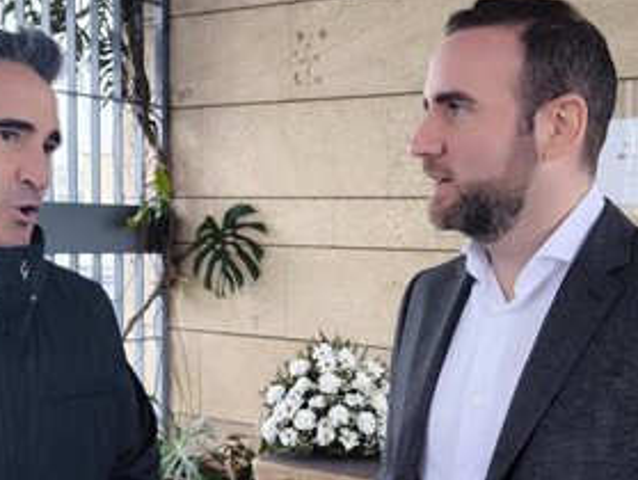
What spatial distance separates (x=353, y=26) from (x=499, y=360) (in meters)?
4.19

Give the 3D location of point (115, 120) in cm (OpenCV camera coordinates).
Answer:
(-115, -67, 623)

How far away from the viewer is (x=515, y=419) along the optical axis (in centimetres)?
143

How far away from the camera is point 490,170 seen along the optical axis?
163 cm

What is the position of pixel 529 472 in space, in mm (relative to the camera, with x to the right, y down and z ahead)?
(279, 308, 1415)

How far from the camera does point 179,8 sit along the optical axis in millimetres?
6316

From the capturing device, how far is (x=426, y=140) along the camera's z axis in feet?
5.51

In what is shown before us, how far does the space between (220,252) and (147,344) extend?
833 millimetres

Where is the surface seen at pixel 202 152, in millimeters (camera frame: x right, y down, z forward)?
(-664, -490, 6253)

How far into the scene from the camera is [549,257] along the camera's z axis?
1.59 m

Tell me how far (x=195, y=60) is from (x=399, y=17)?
1.35m

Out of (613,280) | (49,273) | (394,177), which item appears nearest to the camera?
(613,280)

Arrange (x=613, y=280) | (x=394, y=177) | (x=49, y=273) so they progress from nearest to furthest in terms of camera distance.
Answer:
(x=613, y=280), (x=49, y=273), (x=394, y=177)

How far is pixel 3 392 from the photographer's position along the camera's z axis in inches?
66.7

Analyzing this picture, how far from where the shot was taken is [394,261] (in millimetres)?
5468

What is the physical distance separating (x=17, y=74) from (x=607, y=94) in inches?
37.5

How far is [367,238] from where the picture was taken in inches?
219

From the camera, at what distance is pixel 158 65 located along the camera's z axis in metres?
6.38

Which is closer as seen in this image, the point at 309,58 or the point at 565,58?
the point at 565,58

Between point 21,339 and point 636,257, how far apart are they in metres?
0.97

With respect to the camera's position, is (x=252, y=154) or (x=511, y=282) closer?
(x=511, y=282)

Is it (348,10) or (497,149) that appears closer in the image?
(497,149)

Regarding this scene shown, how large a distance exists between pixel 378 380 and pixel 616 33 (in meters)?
1.83
